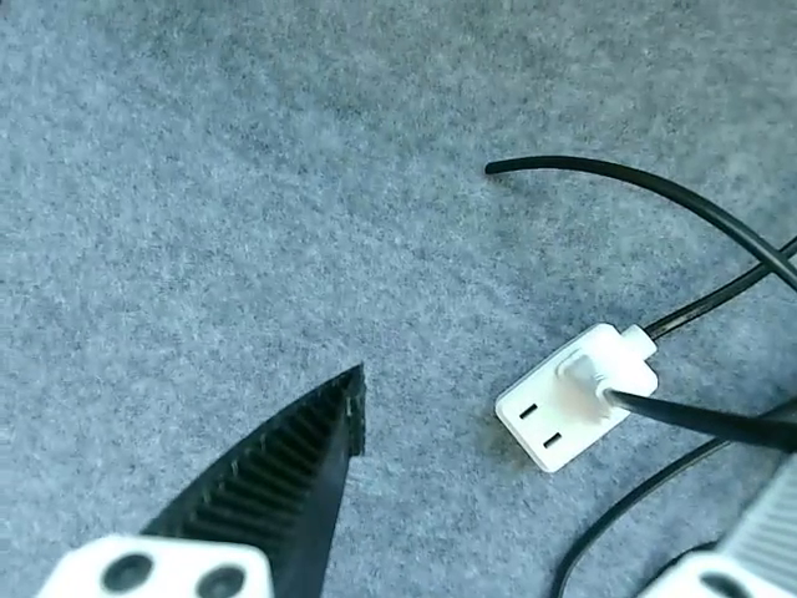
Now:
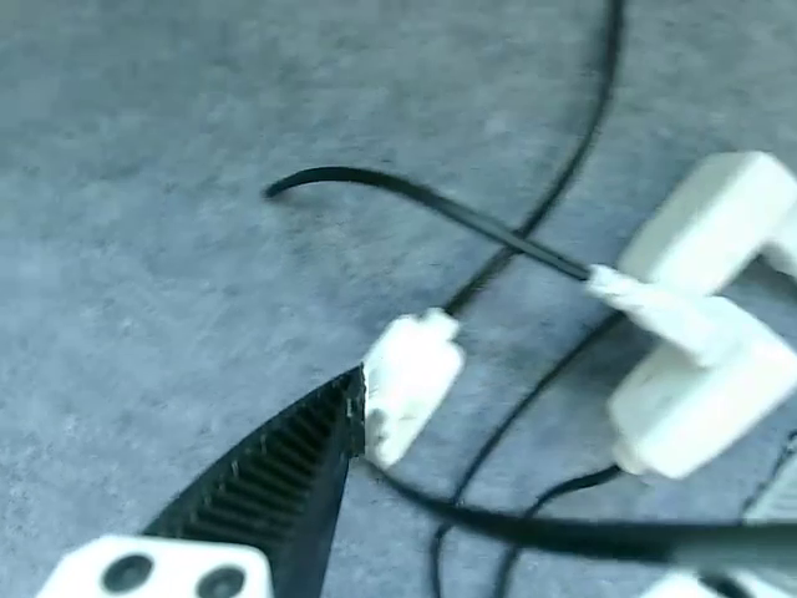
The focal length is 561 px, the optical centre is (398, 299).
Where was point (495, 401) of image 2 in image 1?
[662, 441]
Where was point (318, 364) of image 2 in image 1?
[487, 352]
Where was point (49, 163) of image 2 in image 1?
[274, 79]
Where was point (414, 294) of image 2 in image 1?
[609, 308]
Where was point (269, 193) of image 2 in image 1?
[489, 169]
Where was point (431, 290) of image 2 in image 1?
[627, 309]
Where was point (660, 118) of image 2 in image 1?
out of view
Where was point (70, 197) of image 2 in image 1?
[285, 117]
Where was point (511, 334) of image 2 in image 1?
[699, 379]
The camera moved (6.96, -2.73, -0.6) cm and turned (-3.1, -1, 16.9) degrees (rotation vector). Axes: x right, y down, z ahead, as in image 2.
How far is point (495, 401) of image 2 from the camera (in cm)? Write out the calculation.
Same point in image 1: (662, 441)
Lens distortion: small
Corrected for the turn = (662, 441) rotated by (3.1, 1, -16.9) degrees = (697, 327)
Parallax in x = 697 − 495 = 202 px
Pixels from centre = 697 − 398 = 299 px
Depth = (focal length × move right − pixels from centre × move ahead) ÷ parallax = (561 × 6.96 − 299 × (-0.6)) ÷ 202 = (3904.56 − (-179.4)) ÷ 202 = 4083.96 ÷ 202 = 20.2 cm
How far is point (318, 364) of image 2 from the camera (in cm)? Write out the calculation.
Same point in image 1: (487, 352)
Lens distortion: small
Corrected for the turn = (487, 352) rotated by (3.1, 1, -16.9) degrees = (504, 292)
Parallax in x = 504 − 318 = 186 px
Pixels from centre = 504 − 398 = 106 px
Depth = (focal length × move right − pixels from centre × move ahead) ÷ parallax = (561 × 6.96 − 106 × (-0.6)) ÷ 186 = (3904.56 − (-63.6)) ÷ 186 = 3968.16 ÷ 186 = 21.3 cm
